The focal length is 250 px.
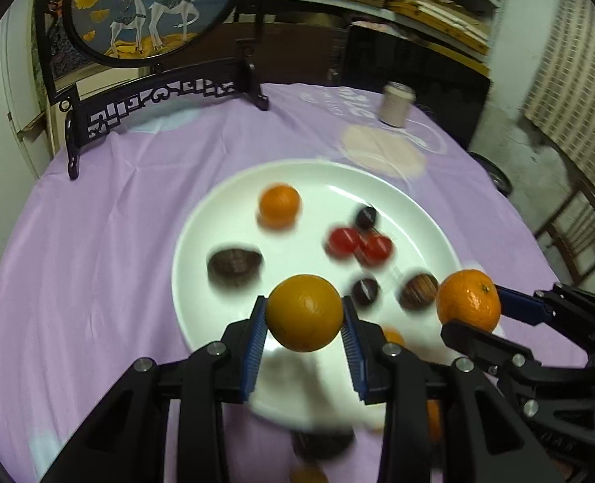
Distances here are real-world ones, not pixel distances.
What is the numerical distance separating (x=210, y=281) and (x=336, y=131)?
0.334 m

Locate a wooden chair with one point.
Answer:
(574, 241)

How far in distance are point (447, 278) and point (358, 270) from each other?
0.344ft

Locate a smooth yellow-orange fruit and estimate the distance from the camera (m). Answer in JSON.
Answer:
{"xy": [305, 313], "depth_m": 0.099}

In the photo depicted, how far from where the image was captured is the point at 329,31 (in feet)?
2.638

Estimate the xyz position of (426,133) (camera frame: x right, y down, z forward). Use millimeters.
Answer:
(284, -240, 462)

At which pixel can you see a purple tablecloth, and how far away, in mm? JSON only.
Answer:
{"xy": [100, 245], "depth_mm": 205}

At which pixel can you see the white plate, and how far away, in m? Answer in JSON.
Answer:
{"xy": [206, 225], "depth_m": 0.209}

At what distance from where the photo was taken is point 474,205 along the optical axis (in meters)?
0.325

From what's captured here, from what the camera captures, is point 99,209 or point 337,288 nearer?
point 337,288

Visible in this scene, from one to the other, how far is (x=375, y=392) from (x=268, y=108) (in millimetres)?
483

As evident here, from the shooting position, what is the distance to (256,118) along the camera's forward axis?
40.3cm

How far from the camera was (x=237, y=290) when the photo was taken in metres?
0.197

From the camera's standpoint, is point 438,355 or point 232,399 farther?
point 438,355

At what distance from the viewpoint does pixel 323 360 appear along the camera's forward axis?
17.2cm

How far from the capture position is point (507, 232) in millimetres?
298

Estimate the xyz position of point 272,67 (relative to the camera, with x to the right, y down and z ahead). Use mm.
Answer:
(-114, -765, 903)

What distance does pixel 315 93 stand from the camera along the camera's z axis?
0.517 m

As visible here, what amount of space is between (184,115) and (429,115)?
123.5 centimetres

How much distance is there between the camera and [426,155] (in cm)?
39.3

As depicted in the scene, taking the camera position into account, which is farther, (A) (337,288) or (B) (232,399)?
(A) (337,288)
